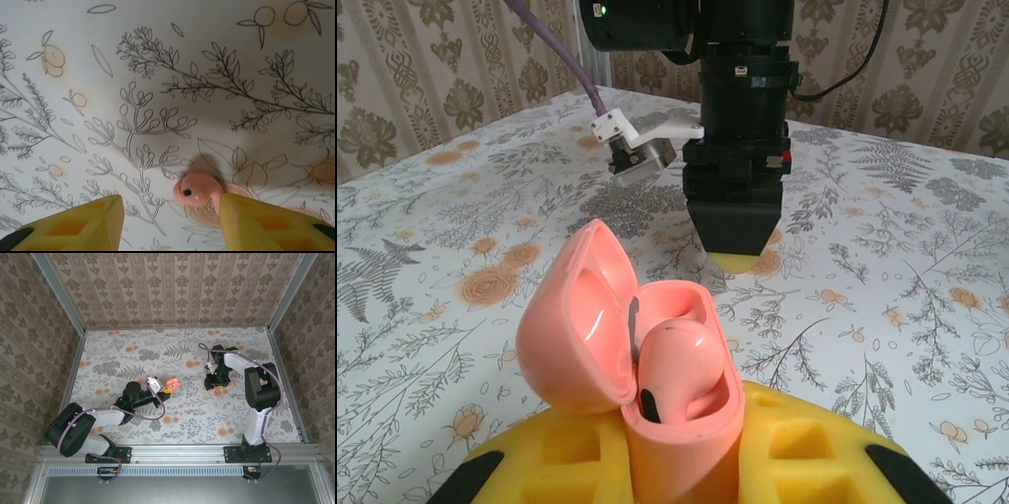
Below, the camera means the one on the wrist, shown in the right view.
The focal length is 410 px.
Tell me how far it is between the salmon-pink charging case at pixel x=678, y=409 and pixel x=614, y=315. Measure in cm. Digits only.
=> 2
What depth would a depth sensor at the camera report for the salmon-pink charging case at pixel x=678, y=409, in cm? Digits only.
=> 7
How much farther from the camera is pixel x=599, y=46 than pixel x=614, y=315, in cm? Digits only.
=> 18
